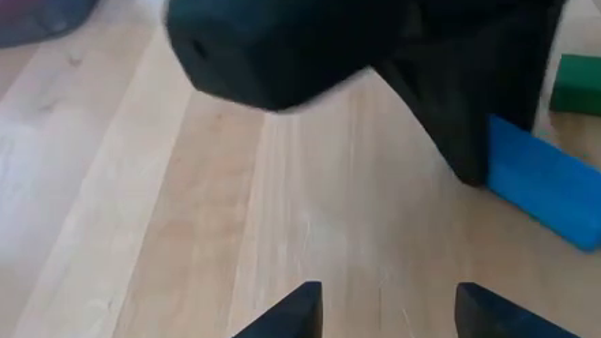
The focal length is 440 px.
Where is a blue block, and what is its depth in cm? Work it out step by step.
Pixel: (568, 195)
Edges: (531, 215), (565, 154)
Apparent size = √((565 − 531)² + (215 − 154)²) = 70 px
True size ≈ 2.6 cm
Distance from the camera = focal length × true size ÷ apparent size = 440 × 2.6 ÷ 70 = 16.3 cm
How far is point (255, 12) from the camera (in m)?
0.083
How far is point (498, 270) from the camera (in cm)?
16.3
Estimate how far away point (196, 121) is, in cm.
24.4
